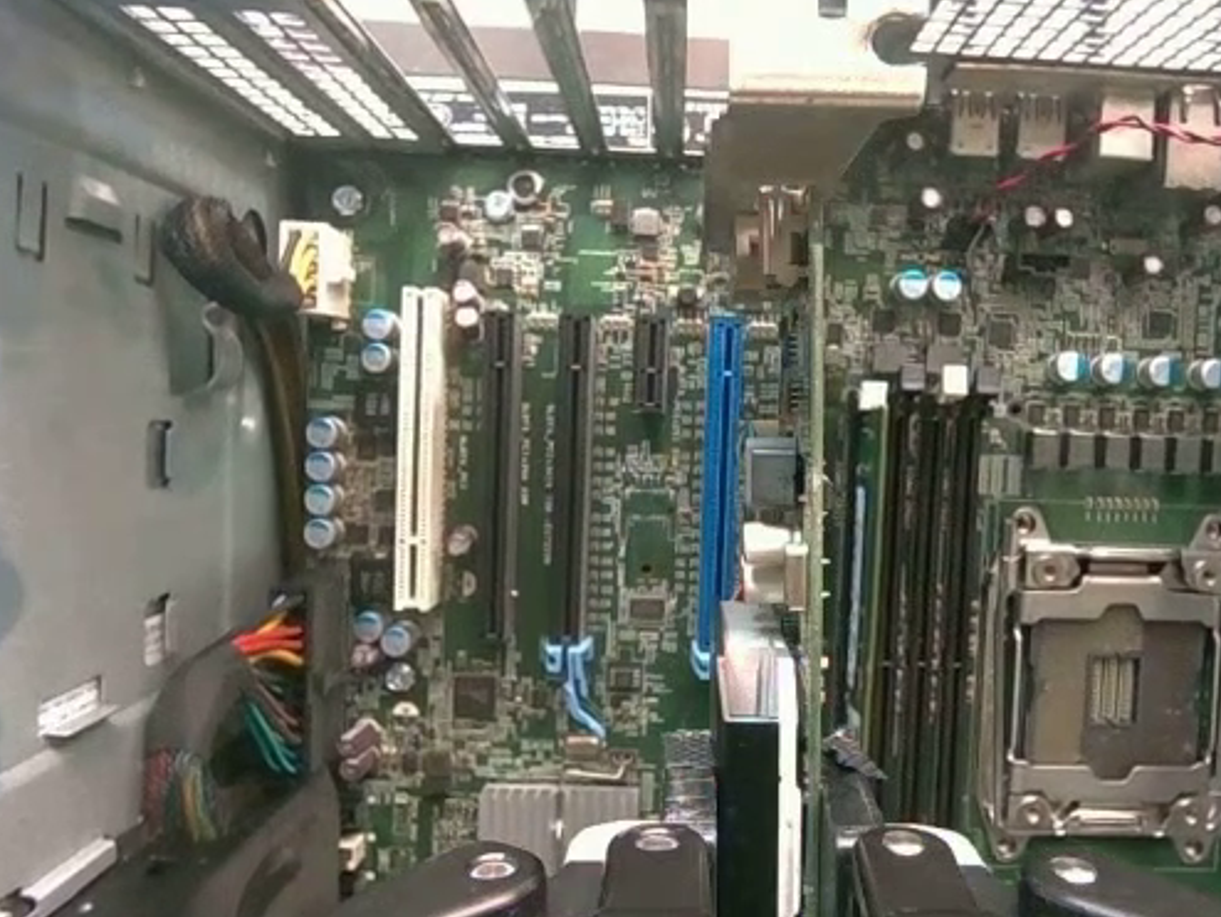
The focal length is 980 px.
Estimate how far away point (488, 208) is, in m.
0.268
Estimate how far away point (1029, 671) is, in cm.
27.6
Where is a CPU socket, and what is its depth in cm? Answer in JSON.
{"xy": [1111, 648], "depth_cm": 27.7}
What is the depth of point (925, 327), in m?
0.274
